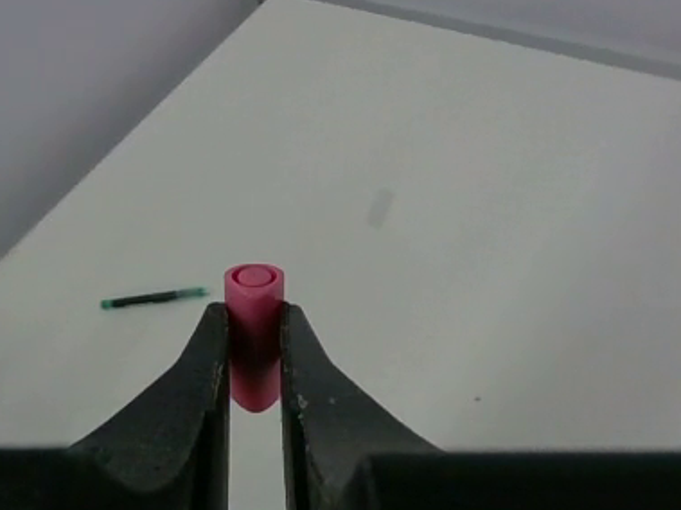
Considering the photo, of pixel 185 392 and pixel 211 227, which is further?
pixel 211 227

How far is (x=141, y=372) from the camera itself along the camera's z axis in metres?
0.632

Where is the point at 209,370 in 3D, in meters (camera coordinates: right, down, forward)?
(-0.020, 0.017, 0.105)

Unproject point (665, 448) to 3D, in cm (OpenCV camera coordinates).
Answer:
(20.9, 12.4, 48.2)

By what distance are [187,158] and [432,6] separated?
1.109ft

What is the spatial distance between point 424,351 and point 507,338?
0.209ft

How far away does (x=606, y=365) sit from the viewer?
1.732 feet

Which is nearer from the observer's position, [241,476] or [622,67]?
[241,476]

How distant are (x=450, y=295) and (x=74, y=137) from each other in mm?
534

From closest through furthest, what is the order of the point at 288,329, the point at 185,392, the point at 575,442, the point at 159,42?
the point at 185,392 < the point at 288,329 < the point at 575,442 < the point at 159,42

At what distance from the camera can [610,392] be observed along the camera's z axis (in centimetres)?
51.6

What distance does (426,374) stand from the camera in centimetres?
55.9

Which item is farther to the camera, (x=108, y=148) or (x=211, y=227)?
(x=108, y=148)

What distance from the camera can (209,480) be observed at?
0.198 ft

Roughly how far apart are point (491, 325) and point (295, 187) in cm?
25.2

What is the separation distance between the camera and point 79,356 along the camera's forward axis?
0.661m

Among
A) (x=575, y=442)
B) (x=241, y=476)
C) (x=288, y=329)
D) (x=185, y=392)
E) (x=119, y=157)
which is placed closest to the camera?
(x=185, y=392)

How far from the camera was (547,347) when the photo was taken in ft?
1.796

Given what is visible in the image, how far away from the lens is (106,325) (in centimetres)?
67.5

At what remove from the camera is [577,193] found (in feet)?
2.042

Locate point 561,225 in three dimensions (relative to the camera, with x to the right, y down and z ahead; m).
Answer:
(0.183, -0.025, 0.607)

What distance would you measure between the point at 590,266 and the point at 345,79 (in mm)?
356

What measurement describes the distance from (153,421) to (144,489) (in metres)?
0.043
